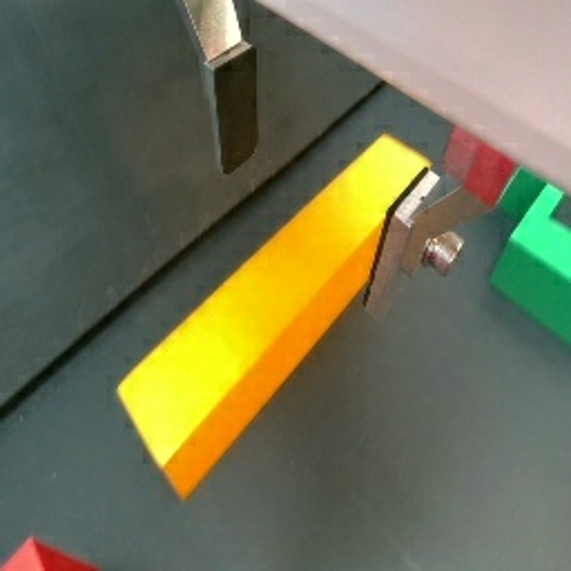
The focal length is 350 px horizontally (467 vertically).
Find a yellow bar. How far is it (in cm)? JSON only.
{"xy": [204, 384], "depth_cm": 15.1}
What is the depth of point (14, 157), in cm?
18.3
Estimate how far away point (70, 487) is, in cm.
16.8
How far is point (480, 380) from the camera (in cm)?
18.6
